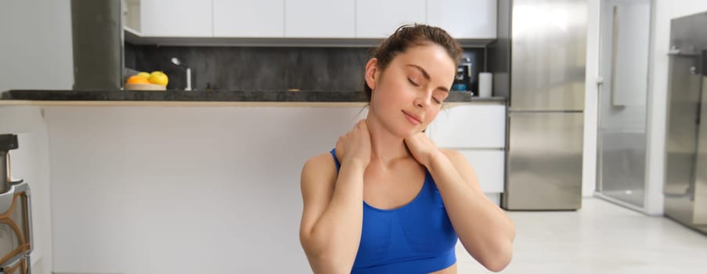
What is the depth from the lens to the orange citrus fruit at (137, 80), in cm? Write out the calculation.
Edge pixels: (125, 82), (150, 82)
True size across the view ≈ 9.8 cm
Apparent size = 150 - 125 = 25 px
Focal length ≈ 430 px
Depth = focal length × true size / apparent size = 430 × 9.8 / 25 = 168.6 cm
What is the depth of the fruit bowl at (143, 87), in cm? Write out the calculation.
Edge pixels: (124, 87), (166, 87)
True size across the view ≈ 16.4 cm
Apparent size = 166 - 124 = 42 px
Depth = focal length × true size / apparent size = 430 × 16.4 / 42 = 167.9 cm
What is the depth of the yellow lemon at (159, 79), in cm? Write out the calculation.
Edge pixels: (148, 78), (168, 79)
True size across the view ≈ 8.4 cm
Apparent size = √((168 - 148)² + (79 - 78)²) = 20 px
Depth = focal length × true size / apparent size = 430 × 8.4 / 20 = 180.6 cm
